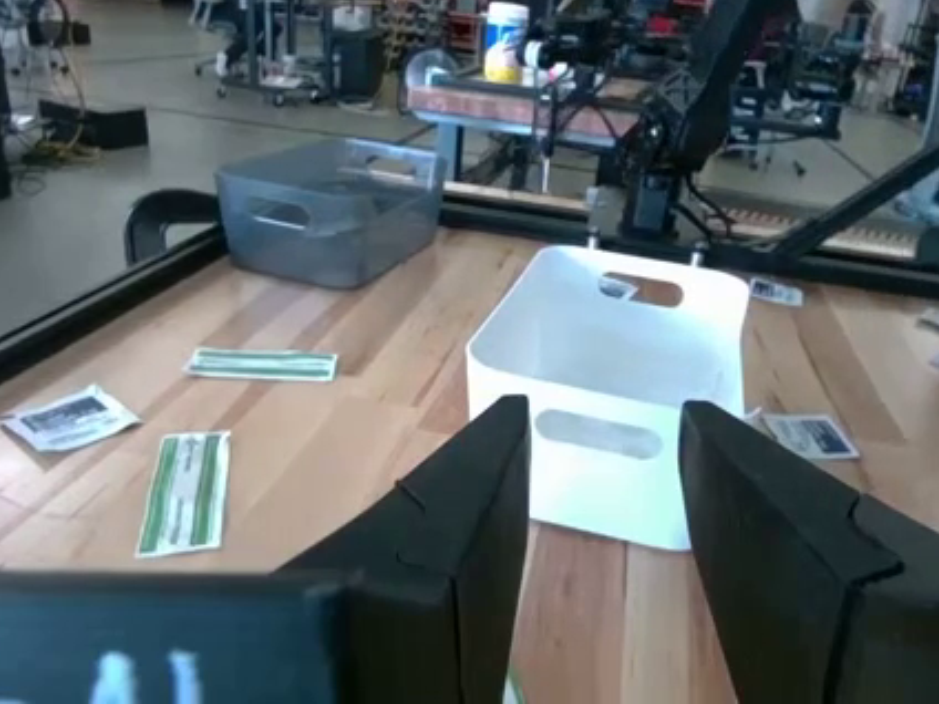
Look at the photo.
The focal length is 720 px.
- How far are the gripper fingertips from the green strip at (167, 441)?
a. 84.7 cm b. 35.1 cm c. 54.5 cm d. 22.6 cm
- b. 35.1 cm
